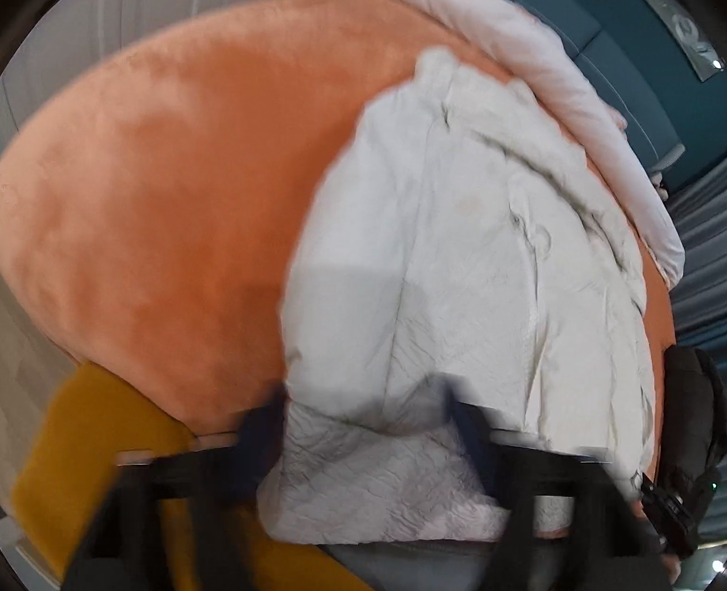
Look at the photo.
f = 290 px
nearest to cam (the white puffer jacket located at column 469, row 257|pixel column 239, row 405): Pixel column 239, row 405
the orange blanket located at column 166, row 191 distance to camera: 13.5 cm
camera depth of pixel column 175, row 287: 12.1 cm
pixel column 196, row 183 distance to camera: 14.4 cm
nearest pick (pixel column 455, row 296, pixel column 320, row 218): Pixel column 320, row 218
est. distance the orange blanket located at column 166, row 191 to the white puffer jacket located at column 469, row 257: 17.9 cm
